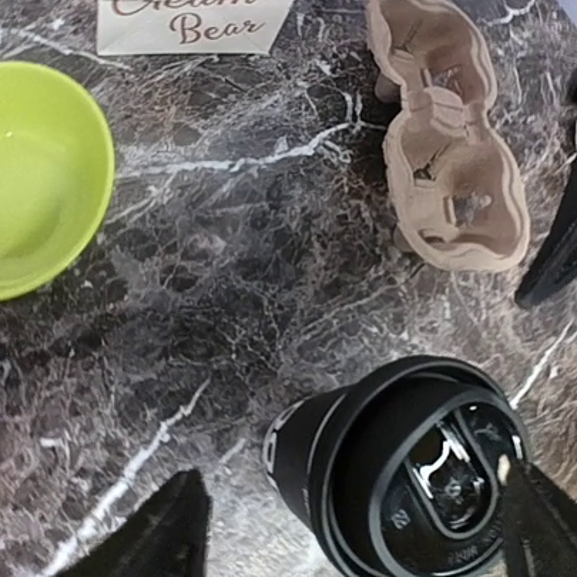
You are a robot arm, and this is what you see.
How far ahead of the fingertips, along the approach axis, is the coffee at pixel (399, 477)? 2.9 cm
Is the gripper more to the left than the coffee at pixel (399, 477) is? Yes
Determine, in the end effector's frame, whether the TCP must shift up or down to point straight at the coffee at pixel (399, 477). Down
